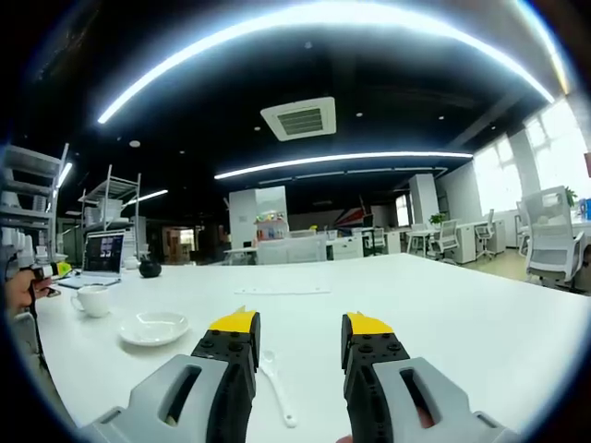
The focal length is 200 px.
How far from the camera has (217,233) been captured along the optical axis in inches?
209.16

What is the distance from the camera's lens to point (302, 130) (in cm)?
269.0

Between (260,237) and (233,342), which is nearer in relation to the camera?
(233,342)

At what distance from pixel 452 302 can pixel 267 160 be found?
13.227 ft

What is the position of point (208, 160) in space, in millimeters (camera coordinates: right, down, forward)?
(-1834, -1249, 3453)

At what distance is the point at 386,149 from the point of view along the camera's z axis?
3.672 m

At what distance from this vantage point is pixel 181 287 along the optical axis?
0.614 meters

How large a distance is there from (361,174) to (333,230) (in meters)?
1.776

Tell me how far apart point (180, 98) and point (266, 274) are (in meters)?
2.337

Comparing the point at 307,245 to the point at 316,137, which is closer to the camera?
the point at 307,245

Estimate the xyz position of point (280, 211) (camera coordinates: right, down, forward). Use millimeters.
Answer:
(-441, -240, 4333)

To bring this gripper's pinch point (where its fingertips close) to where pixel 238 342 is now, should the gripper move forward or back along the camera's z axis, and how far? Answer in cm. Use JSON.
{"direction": "back", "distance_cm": 5.7}

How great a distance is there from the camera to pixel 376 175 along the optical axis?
5253mm

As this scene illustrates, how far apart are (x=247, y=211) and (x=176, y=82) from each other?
171.65 inches

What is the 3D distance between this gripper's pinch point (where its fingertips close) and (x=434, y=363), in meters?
0.179

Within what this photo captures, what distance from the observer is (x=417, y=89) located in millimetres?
1760

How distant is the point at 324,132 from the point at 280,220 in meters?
2.169

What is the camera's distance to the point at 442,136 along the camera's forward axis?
9.386ft

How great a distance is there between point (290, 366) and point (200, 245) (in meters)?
5.762

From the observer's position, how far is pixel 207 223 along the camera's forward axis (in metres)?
5.305

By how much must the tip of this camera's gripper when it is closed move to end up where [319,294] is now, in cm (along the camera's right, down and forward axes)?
(4.2, 13.9, 37.1)

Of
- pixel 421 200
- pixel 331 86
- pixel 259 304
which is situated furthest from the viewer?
pixel 421 200

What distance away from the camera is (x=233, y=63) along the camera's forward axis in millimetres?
1402

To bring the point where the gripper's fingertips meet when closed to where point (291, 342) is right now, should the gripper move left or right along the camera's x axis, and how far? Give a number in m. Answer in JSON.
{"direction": "left", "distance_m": 0.025}

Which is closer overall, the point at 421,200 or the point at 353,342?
the point at 353,342

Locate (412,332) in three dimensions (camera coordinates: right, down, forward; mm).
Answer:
(169, 166, 224)

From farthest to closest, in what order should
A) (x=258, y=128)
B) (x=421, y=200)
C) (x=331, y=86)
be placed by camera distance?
(x=421, y=200) → (x=258, y=128) → (x=331, y=86)
